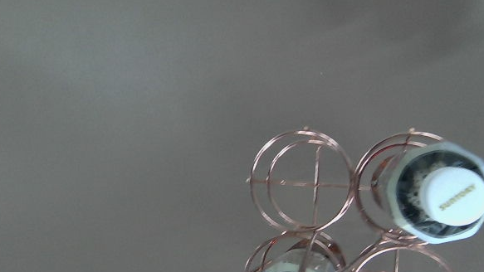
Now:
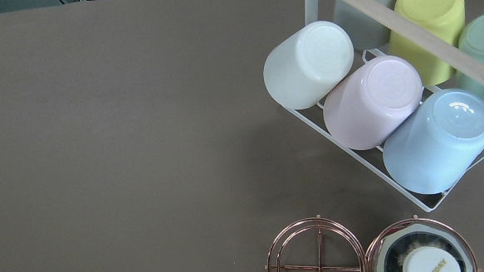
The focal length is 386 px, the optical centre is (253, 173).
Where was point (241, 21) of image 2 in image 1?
out of view
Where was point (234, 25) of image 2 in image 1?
out of view
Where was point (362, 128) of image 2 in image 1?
out of view
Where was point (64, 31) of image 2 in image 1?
out of view
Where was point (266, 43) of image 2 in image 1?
out of view
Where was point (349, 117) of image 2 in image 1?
out of view
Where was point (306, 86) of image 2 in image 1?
out of view
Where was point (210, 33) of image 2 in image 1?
out of view
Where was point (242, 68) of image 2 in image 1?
out of view
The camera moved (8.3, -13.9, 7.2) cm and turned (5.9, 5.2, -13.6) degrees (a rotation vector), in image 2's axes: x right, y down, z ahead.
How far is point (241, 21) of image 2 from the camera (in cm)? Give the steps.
Match in image 1: out of view, so can't triangulate
Depth by eye ≈ 55.4 cm
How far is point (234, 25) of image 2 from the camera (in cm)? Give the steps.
Match in image 1: out of view, so can't triangulate
Depth by eye ≈ 55.5 cm
